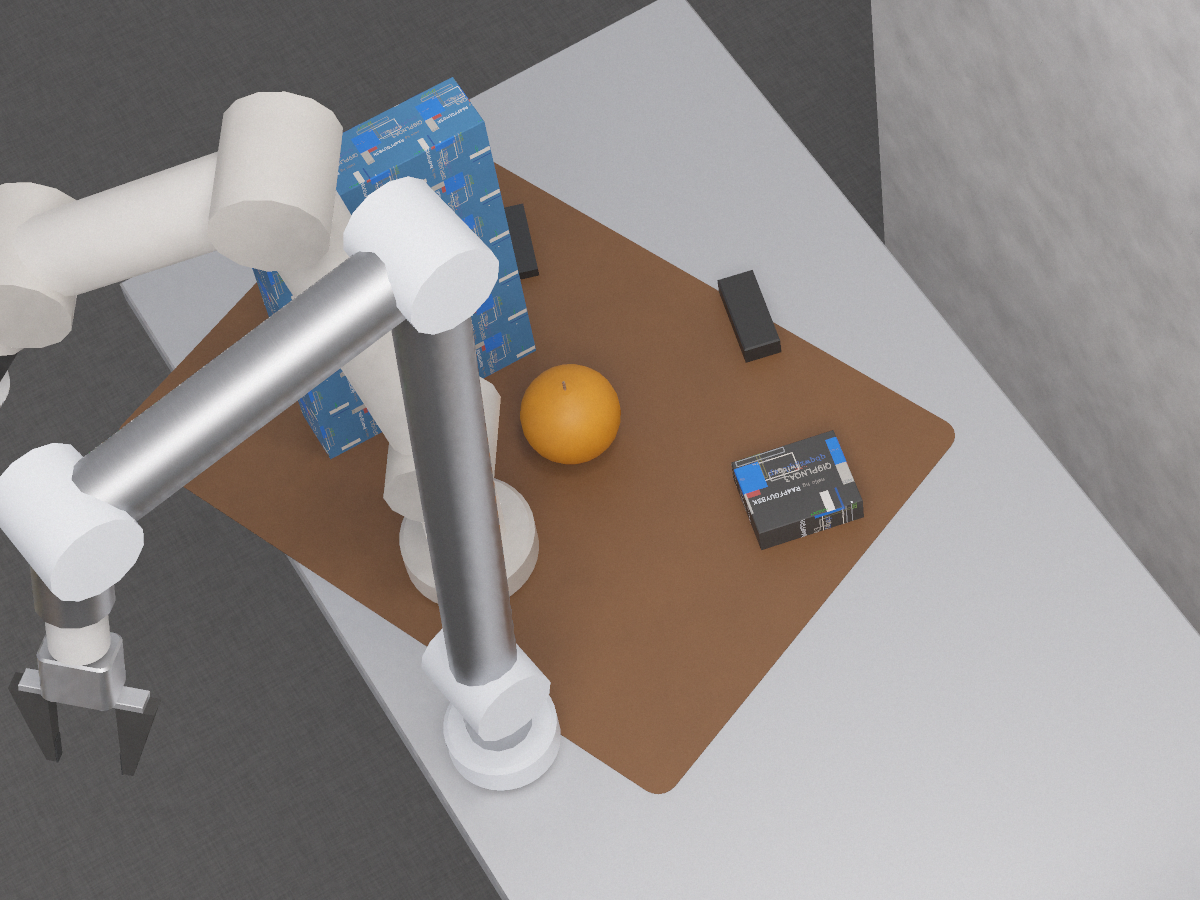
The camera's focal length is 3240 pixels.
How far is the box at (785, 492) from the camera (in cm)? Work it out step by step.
Physical size: about 9.0 cm
Edge pixels: (744, 506), (850, 472)
Size in pixels = sqrt((850 - 744)^2 + (506 - 472)^2) = 111 px
Distance from the camera = focal length * physical size / size in pixels = 3240 * 9.0 / 111 = 262.7 cm
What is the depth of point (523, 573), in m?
2.616
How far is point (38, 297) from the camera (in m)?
2.353
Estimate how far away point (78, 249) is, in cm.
231.5
